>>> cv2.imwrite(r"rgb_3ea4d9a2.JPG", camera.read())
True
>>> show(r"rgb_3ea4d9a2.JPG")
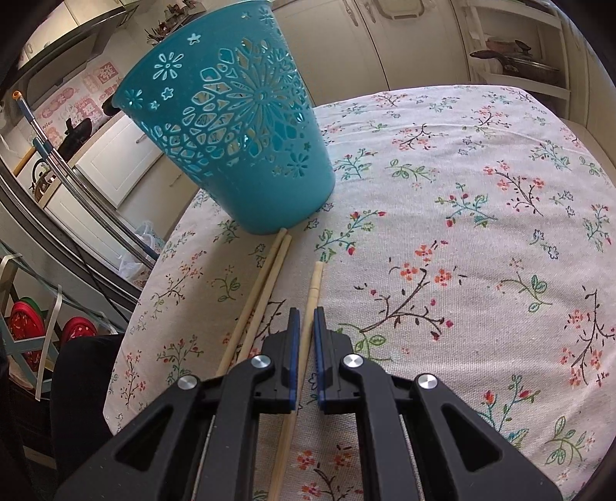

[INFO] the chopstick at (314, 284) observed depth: 14.4 cm
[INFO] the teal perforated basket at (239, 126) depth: 11.2 cm
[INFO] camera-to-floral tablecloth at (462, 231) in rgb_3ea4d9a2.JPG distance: 12.1 cm
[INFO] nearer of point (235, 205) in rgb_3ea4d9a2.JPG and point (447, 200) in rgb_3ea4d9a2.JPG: Point (447, 200) in rgb_3ea4d9a2.JPG
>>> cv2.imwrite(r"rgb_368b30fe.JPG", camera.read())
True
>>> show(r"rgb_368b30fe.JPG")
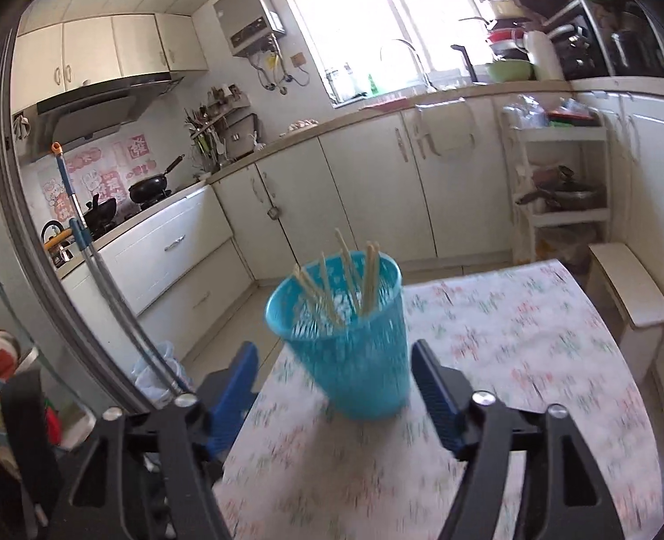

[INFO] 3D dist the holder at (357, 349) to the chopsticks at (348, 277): 10.4 cm
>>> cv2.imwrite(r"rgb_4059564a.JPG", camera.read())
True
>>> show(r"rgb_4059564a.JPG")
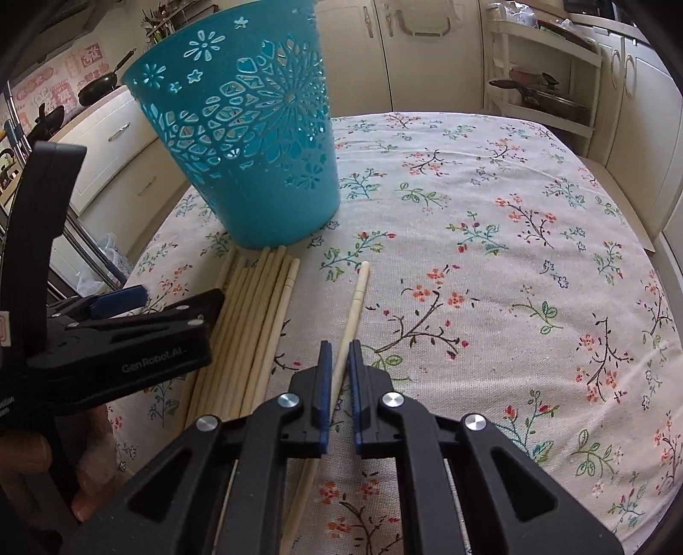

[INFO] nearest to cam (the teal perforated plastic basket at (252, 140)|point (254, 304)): The teal perforated plastic basket at (252, 140)
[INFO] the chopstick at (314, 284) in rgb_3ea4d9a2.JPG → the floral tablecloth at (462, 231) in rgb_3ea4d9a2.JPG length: 9.8 cm
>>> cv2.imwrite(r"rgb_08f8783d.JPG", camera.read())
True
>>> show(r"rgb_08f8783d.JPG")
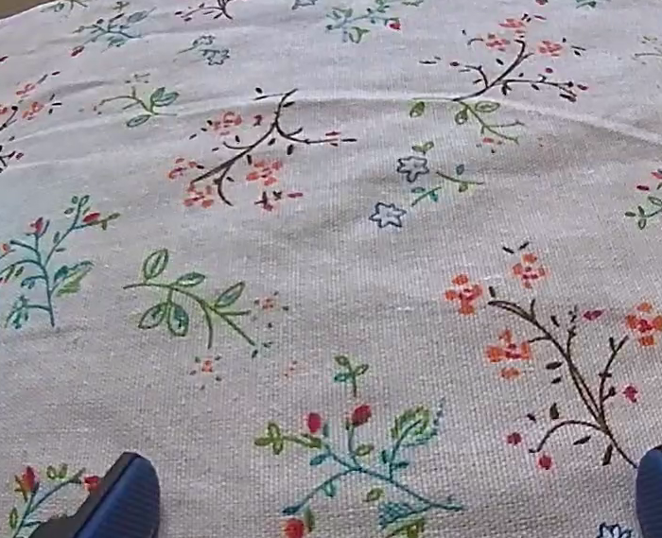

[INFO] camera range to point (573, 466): 10.6 cm
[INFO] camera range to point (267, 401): 12.6 cm
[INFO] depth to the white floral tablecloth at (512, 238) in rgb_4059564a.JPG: 15.0 cm
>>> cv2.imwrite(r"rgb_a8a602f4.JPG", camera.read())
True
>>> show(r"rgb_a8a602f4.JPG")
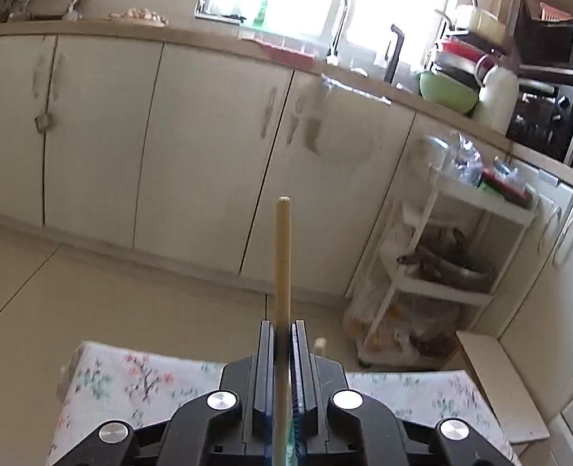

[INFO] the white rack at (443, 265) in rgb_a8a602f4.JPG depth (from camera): 85.0 cm
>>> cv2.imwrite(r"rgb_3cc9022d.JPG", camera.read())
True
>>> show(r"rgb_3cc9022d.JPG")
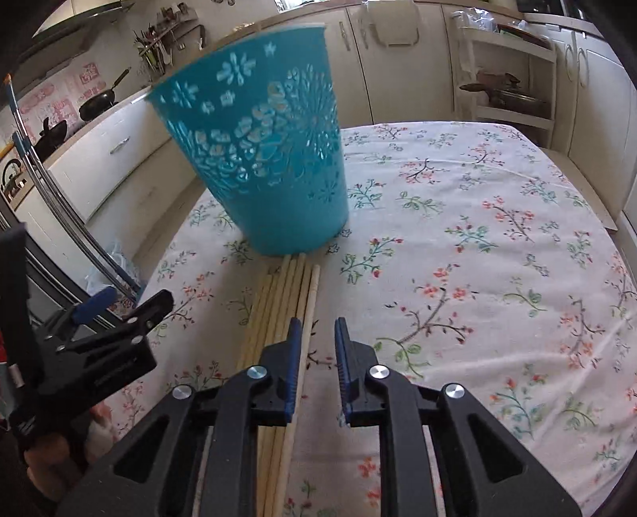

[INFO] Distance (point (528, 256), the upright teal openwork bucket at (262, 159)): 19.9 cm
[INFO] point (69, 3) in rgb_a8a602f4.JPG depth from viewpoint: 99.9 cm
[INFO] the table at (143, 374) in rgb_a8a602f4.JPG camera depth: 30.0 cm
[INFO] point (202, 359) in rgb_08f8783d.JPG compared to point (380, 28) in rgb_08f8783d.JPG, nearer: Point (202, 359) in rgb_08f8783d.JPG
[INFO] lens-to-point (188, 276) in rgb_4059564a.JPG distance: 19.0 cm
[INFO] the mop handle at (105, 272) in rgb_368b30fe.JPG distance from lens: 49.5 cm
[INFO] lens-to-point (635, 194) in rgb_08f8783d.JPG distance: 15.0 cm
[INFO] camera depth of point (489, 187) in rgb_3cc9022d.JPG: 19.0 cm
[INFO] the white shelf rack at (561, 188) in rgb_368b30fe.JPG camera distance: 63.0 cm
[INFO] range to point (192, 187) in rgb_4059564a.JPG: 28.2 cm
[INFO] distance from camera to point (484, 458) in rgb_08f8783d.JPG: 11.2 cm
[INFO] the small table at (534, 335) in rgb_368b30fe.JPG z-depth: 27.5 cm
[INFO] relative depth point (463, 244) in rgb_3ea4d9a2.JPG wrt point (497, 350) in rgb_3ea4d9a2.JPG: 3.8 cm
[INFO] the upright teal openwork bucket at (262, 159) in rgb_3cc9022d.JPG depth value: 12.5 cm
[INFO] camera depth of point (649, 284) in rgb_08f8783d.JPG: 13.1 cm
